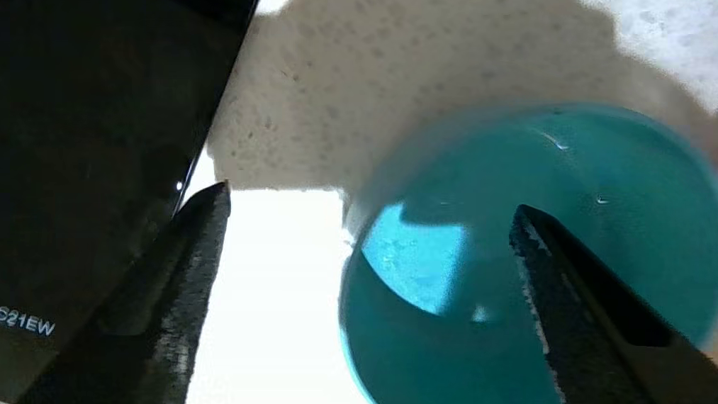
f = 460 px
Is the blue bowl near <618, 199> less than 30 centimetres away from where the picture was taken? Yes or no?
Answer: Yes.
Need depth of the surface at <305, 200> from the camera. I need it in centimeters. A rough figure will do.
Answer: Around 18 centimetres.
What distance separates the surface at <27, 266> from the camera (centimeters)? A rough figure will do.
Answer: Around 16 centimetres.
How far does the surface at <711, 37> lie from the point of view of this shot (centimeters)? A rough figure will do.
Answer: Around 18 centimetres.
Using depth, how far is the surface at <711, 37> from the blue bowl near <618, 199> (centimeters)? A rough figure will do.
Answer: Around 7 centimetres.
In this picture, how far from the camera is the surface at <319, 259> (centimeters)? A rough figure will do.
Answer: Around 18 centimetres.
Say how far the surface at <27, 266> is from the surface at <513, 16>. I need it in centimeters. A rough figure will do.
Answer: Around 20 centimetres.
